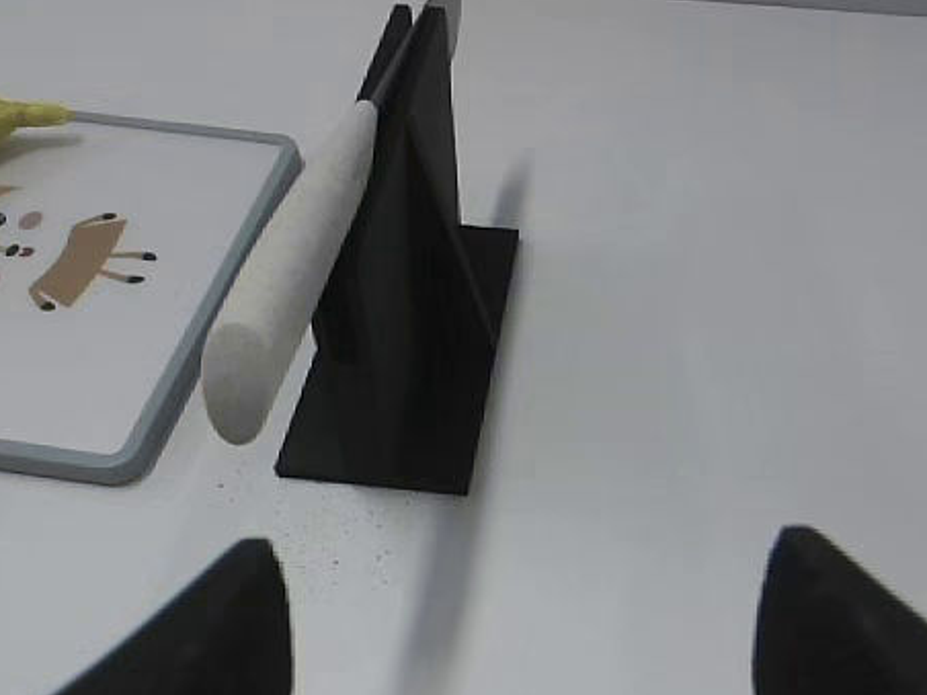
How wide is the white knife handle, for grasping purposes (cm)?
2.1 centimeters
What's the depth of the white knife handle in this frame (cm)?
25.8 centimeters
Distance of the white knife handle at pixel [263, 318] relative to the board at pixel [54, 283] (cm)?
26.2 centimeters
